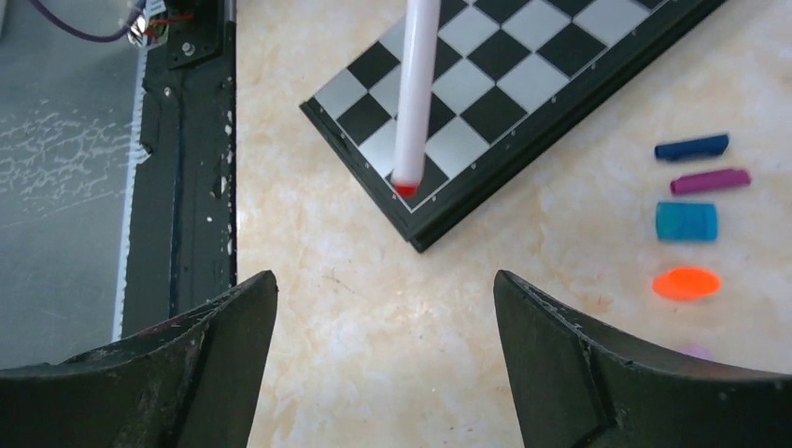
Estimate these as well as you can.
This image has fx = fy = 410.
### how far away is the pink pen cap at <729, 177> from the camera in this shot
~10.1 inches.

### Is the pink pen cap at <729, 177> on the gripper's right or left side?
Right.

